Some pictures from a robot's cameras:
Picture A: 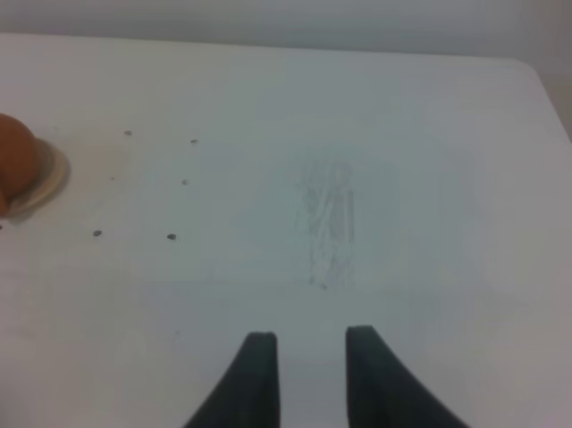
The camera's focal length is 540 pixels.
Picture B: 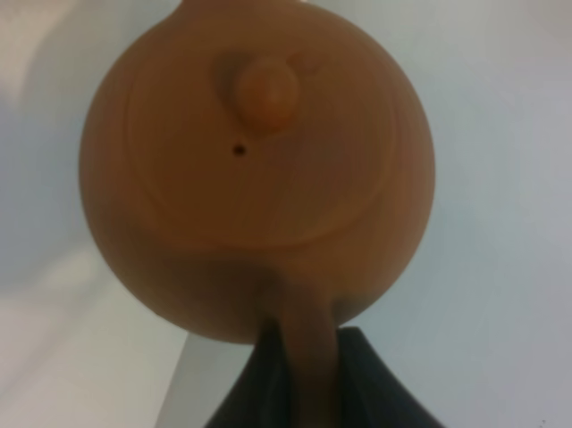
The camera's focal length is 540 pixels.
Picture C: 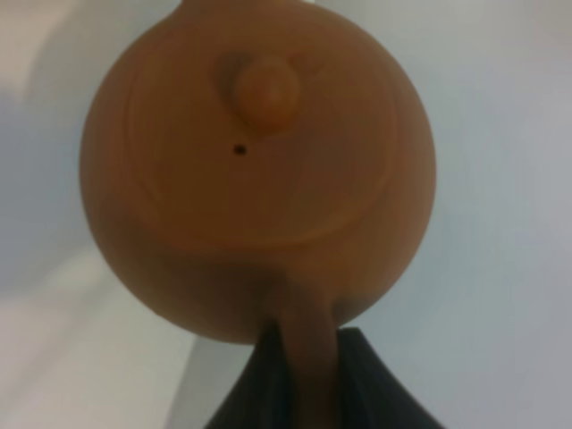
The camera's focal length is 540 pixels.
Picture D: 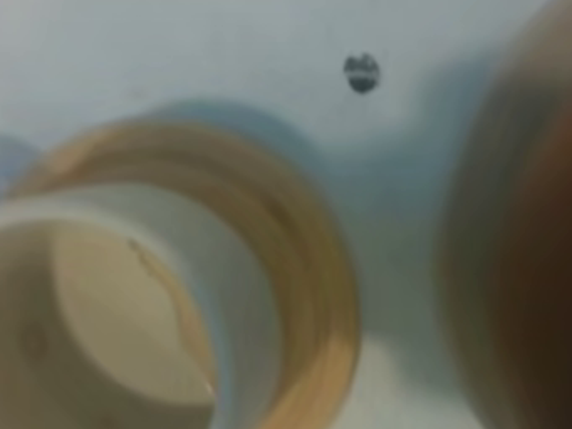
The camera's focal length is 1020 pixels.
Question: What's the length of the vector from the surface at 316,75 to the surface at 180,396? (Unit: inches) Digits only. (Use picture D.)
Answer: 2.5

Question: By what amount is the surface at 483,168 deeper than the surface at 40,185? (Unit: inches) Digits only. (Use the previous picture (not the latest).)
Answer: 4.0

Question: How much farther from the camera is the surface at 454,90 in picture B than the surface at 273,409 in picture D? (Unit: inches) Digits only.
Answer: 6.4

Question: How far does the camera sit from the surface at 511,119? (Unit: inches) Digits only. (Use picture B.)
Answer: 13.9

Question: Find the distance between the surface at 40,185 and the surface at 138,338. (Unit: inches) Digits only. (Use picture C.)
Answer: 4.8

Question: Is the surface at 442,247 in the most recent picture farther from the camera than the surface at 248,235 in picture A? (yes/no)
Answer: No

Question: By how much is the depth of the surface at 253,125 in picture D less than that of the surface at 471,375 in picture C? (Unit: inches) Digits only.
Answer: 6.3

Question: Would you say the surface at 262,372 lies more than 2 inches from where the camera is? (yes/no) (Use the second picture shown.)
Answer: Yes

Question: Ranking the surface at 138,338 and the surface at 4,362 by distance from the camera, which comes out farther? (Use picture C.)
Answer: surface at 138,338

